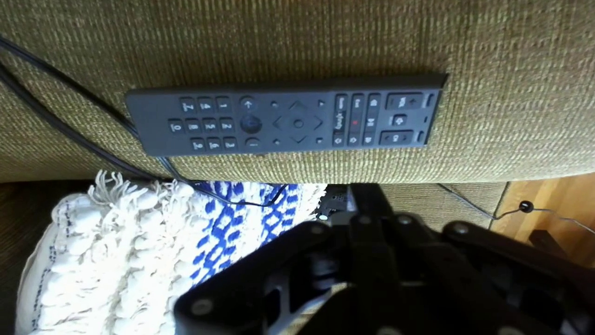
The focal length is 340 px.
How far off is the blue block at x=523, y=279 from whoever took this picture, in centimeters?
I'd need a view that shows the blue block, and this one doesn't.
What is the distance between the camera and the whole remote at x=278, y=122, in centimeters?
It's about 19.6 cm away.
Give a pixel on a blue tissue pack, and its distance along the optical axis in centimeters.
No blue tissue pack in view, so I can't say.
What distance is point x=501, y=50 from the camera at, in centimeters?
19.0 cm.
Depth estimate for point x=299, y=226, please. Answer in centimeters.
The camera is 12.2 cm from point x=299, y=226.
